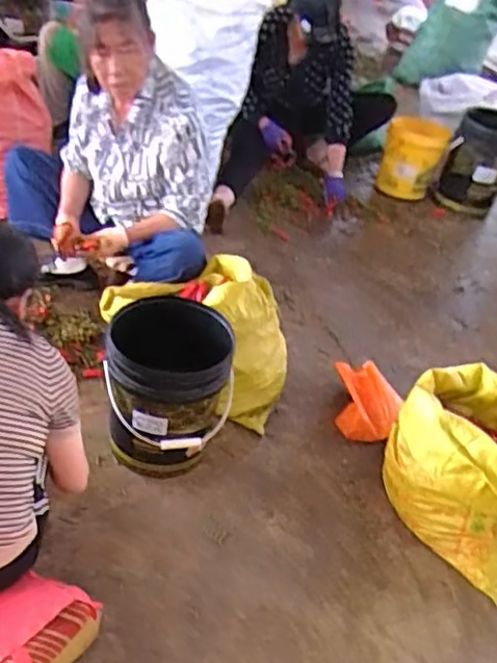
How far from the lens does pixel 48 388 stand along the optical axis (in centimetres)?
118.3

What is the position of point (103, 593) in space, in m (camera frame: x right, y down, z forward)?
(-0.319, 0.579, 1.369)

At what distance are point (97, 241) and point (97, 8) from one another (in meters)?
0.536

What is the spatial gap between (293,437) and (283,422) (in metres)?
0.061

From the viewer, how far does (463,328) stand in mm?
2367

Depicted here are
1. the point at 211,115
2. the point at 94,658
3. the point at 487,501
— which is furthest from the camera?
the point at 211,115

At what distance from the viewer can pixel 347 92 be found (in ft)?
8.912

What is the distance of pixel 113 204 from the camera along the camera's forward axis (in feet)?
6.409

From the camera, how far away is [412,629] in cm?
142.4

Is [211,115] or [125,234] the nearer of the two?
[125,234]

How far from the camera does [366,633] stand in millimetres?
1390

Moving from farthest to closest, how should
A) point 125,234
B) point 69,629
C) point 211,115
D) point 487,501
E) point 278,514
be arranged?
1. point 211,115
2. point 125,234
3. point 278,514
4. point 487,501
5. point 69,629

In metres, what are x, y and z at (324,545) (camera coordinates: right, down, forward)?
(0.185, 0.524, 1.577)

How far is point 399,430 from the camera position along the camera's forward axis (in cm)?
158.1

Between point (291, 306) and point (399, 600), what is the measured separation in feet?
3.698

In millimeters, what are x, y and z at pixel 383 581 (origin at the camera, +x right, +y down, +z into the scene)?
(314, 585, 1516)

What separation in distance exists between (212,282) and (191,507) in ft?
1.959

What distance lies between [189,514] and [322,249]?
1321 millimetres

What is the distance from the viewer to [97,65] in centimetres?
169.1

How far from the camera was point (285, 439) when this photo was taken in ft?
6.018

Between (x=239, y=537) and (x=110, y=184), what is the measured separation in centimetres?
102.1

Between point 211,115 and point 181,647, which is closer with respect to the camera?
point 181,647

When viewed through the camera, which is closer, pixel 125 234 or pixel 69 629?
pixel 69 629
